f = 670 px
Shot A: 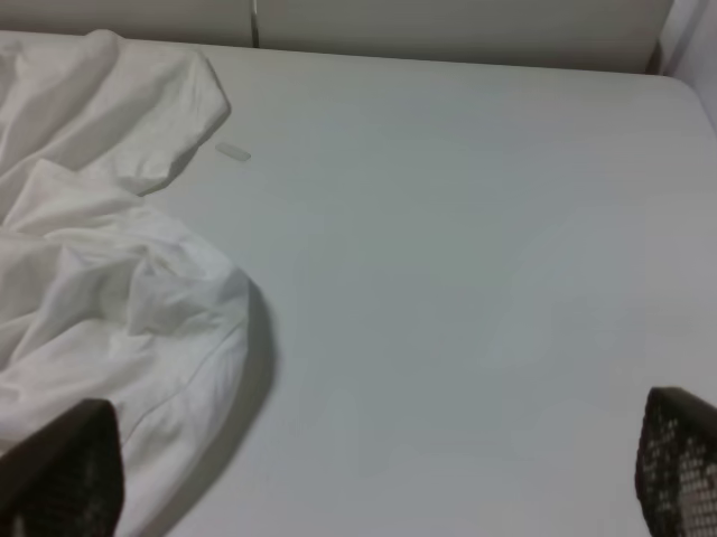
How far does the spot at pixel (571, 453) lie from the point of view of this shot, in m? 0.381 m
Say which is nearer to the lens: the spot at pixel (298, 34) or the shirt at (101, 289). The shirt at (101, 289)
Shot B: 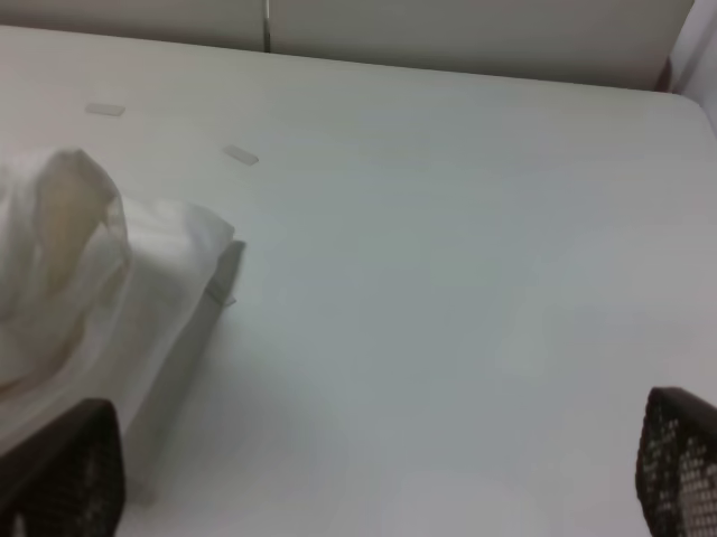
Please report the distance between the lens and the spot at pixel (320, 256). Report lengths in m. 0.482 m
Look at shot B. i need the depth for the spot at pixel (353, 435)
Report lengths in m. 0.382 m
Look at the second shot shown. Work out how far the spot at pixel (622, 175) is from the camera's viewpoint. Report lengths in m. 0.575 m
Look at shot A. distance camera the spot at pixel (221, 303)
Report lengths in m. 0.430 m
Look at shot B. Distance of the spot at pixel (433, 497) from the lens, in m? 0.360 m
